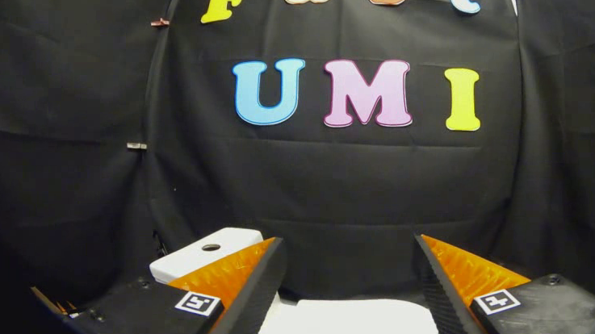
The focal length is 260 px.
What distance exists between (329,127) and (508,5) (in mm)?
1269

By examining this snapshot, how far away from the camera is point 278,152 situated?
1024mm

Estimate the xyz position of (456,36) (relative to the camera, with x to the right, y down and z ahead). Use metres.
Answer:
(0.698, -0.666, 0.892)

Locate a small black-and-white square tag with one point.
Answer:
[198,302]

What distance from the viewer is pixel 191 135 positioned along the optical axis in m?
1.095

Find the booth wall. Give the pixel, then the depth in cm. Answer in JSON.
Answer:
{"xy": [345, 193], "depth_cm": 98.8}

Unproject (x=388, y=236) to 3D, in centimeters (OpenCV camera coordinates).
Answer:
(34.5, 32.8, 97.6)

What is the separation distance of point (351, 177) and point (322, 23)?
78.7 centimetres

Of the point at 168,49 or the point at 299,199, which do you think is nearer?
the point at 299,199

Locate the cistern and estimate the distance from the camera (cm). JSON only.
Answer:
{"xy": [204, 254], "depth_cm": 55.3}

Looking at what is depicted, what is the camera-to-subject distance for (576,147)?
0.543 metres

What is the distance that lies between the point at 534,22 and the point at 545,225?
43.37 inches

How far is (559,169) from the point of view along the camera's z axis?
2.075 ft

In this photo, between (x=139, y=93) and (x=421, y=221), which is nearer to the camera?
(x=421, y=221)

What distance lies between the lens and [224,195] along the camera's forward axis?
108.0 cm

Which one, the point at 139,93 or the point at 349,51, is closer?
the point at 349,51

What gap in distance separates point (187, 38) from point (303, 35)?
25.10 inches

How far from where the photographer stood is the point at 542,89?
2.321 ft

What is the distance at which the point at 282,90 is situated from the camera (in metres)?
1.032

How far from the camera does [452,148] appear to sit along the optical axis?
2.950 ft
